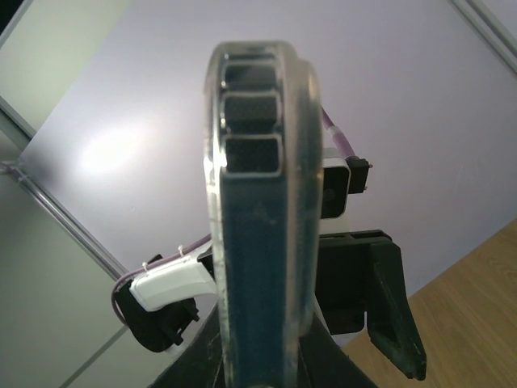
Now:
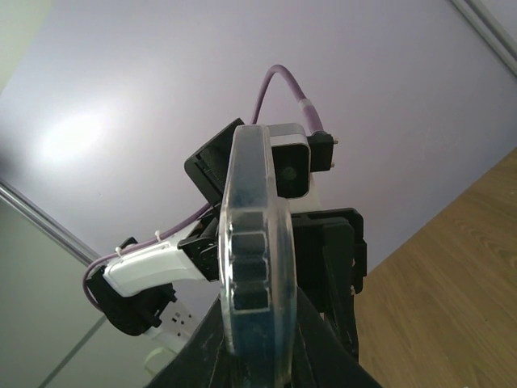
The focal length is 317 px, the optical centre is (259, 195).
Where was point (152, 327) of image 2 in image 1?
[173, 345]
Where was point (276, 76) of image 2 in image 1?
hidden
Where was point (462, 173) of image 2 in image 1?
[497, 212]
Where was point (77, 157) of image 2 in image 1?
[114, 170]
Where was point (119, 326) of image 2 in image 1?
[142, 342]
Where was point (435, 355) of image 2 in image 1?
out of view
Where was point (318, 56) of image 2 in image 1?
[354, 89]
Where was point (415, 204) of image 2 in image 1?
[446, 240]
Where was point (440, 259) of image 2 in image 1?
[474, 300]
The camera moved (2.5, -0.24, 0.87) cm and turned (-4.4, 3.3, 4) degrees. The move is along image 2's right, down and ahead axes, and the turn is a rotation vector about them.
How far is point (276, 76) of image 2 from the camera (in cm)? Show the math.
In image 1: hidden, so can't triangulate
Estimated depth ≈ 69.4 cm
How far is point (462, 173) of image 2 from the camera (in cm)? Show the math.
In image 1: (497, 212)
Lens distortion: small
Without the rotation = (497, 212) rotated by (4.4, -3.3, -4) degrees = (470, 172)
Parallax in x = 470 − 462 = 8 px, too small to triangulate
Estimated depth ≈ 73.0 cm
